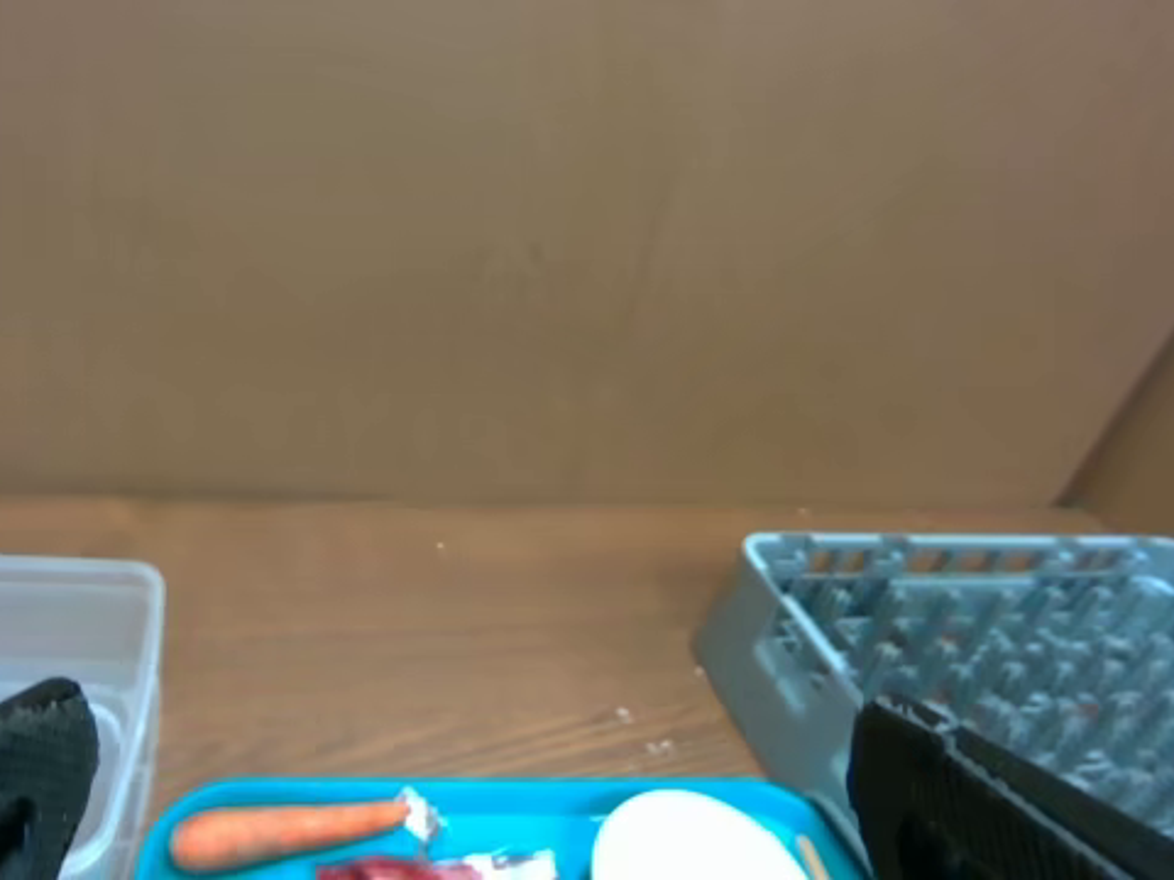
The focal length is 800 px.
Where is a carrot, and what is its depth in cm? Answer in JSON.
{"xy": [223, 839], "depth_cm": 41.0}
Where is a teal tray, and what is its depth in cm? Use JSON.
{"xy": [507, 815], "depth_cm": 48.0}
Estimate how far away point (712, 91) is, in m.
0.60
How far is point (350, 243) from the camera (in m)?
0.60
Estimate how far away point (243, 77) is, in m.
0.52
